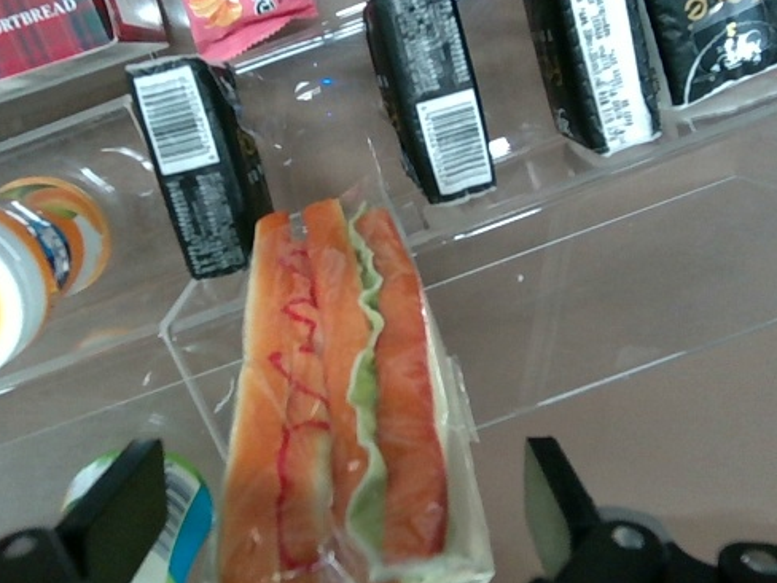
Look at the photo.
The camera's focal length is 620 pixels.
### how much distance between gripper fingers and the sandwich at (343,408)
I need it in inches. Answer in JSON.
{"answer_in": 0.9}

